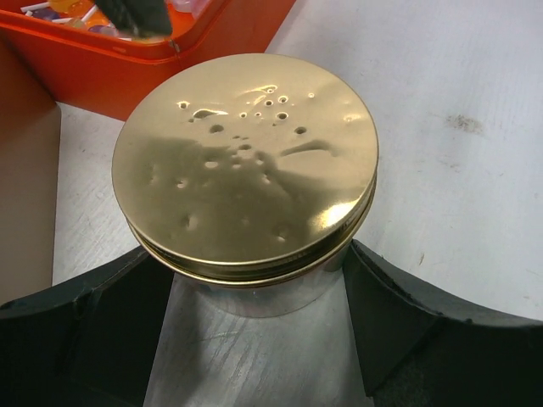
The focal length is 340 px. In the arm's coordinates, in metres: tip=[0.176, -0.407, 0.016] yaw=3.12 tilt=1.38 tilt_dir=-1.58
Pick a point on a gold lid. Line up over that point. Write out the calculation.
Gold lid: pixel (246, 158)
Where the gripper would land: (258, 245)
Error right in the image ≈ 0.002 m
Error up in the image ≈ 0.002 m
Image right, in the arm's axes = (cos(yaw), sin(yaw)) = (cos(3.12), sin(3.12)) = (-1.000, 0.022)
Image up, in the arm's axes = (-sin(yaw), cos(yaw)) = (-0.022, -1.000)
Move = error right * image right + error up * image up = 0.002 * (-1.000, 0.022) + 0.002 * (-0.022, -1.000) = (-0.002, -0.002) m
New position = tip + move = (0.176, -0.407) + (-0.002, -0.002) = (0.174, -0.409) m
Length of the move = sqrt((-0.002)^2 + (-0.002)^2) = 0.003 m
Lined up already (within 0.02 m)? 0.003 < 0.02, so yes
